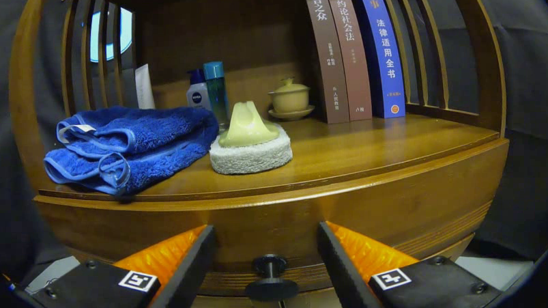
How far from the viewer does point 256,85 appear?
453 millimetres

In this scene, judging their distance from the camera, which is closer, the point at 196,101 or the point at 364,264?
the point at 364,264

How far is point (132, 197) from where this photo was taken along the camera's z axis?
5.75 inches

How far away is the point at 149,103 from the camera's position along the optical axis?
37.6cm

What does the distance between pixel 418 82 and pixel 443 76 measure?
63mm

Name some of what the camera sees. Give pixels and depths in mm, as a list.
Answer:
- countertop (372, 146): 196 mm

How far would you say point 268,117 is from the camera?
0.44 m

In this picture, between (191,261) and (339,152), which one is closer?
(191,261)

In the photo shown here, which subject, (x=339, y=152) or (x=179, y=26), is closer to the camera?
(x=339, y=152)

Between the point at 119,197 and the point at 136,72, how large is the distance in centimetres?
35.1

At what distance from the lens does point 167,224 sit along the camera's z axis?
134mm

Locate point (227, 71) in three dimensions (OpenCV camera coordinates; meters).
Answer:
(-0.099, -0.202, 0.441)

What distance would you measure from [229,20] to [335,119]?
0.34m

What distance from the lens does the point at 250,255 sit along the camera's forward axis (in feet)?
0.46

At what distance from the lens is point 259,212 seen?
13.3 centimetres

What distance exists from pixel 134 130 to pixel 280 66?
360 millimetres

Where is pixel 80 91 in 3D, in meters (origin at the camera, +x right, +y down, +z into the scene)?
(-0.297, -0.102, 0.233)

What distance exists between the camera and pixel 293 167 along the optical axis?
0.18 meters
